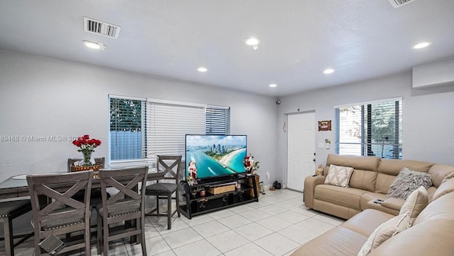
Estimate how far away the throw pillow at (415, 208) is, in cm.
165.7
